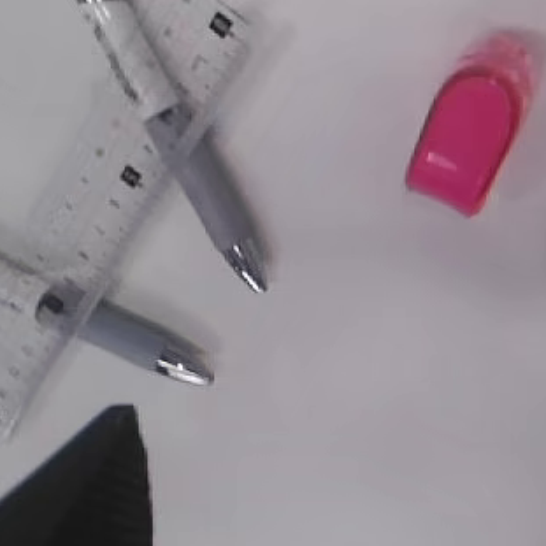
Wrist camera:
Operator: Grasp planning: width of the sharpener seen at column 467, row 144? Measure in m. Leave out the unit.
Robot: 0.020
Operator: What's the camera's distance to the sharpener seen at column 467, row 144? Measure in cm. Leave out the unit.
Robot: 18.2
